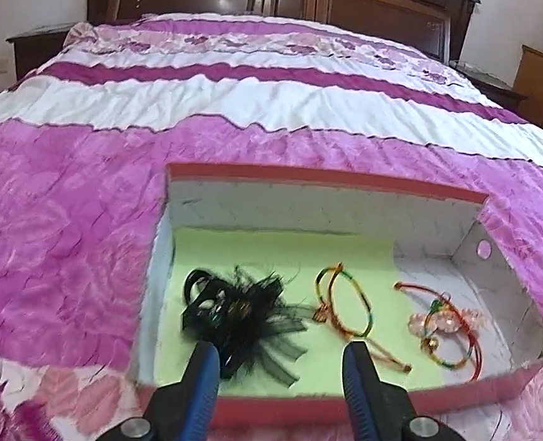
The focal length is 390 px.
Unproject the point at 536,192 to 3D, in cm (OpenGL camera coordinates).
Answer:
(43.1, 5.7, -52.4)

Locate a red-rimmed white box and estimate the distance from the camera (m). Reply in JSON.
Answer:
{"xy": [321, 179], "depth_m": 0.288}

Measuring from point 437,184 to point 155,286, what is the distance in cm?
22.9

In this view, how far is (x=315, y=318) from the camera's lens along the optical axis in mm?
270

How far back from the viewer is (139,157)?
16.33 inches

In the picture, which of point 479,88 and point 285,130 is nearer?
point 285,130

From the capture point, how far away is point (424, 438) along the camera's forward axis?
6.6cm

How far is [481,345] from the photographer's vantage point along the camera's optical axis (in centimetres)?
26.3

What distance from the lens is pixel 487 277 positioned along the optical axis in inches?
11.89

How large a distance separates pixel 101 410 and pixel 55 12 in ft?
7.070

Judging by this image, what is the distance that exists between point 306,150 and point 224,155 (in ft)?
0.362

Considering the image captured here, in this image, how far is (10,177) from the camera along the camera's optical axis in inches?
14.67

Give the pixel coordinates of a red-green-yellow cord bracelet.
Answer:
(346,300)

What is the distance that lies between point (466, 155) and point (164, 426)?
0.679 metres

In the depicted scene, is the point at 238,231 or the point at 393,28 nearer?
the point at 238,231

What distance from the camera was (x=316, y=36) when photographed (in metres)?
1.330

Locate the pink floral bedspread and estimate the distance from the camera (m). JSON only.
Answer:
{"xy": [32, 212], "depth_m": 0.309}

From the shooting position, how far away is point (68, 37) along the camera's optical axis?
47.59 inches

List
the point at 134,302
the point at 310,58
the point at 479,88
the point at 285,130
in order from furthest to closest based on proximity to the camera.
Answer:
1. the point at 479,88
2. the point at 310,58
3. the point at 285,130
4. the point at 134,302

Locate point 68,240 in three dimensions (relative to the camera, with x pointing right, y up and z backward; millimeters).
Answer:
(-173, -14, -296)
